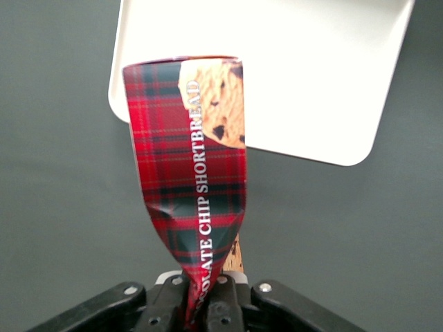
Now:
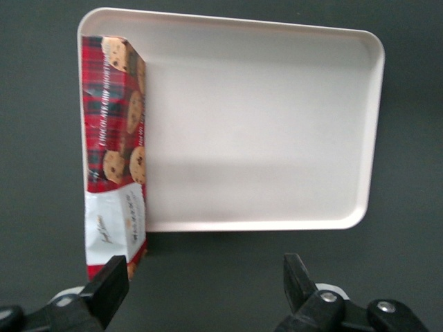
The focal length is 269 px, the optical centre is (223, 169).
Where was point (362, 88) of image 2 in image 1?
[387, 28]
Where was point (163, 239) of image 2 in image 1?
hidden
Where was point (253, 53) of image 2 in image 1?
out of view
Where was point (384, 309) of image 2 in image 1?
on the gripper
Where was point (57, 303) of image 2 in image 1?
on the gripper
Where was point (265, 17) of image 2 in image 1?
out of view
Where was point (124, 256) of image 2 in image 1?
on the gripper
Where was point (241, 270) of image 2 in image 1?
hidden
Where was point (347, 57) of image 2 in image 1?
out of view
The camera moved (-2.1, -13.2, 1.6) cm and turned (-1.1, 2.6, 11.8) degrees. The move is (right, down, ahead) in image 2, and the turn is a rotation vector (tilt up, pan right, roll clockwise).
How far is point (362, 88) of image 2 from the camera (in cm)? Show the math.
Match in image 1: (387, 28)
Lens distortion: small
Without the rotation = (387, 28) rotated by (1.1, -2.6, -11.8) degrees = (340, -4)
Shift in y = -4 - 88 = -92 px
Pixels from centre = -4 - 169 = -173 px
Depth = (focal length * move down - pixels from centre * move ahead) / shift = (269 * (-13.2) - (-173) * 1.6) / (-92) = (-3550.8 - (-276.8)) / (-92) = -3274 / (-92) = 35.6 cm
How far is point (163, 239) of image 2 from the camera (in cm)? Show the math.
Match in image 1: hidden, so can't triangulate
Depth ~ 35.8 cm
